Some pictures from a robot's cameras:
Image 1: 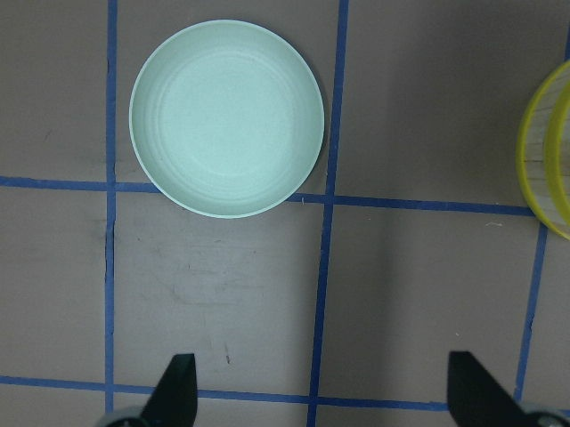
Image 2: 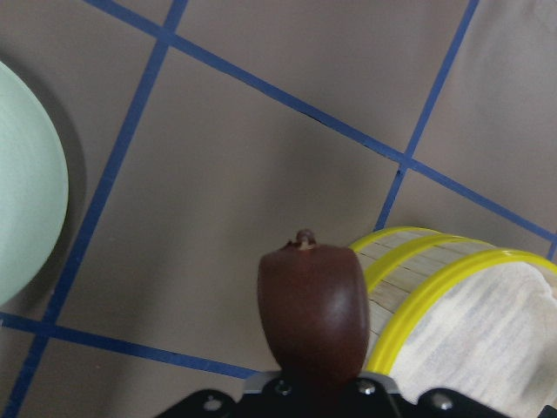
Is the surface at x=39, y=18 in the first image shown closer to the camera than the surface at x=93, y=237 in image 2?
Nope.

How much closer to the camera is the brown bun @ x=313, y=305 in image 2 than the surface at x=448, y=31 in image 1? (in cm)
31.8

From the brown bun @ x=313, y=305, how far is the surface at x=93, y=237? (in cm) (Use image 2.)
24.3

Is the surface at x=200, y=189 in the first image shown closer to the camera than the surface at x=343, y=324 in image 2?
Nope.

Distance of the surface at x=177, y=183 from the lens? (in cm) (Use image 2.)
32.2

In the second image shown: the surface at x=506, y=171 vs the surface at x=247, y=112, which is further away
surface at x=506, y=171

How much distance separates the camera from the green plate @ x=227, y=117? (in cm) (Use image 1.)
44.3

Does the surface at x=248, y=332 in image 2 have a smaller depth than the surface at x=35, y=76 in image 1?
Yep.

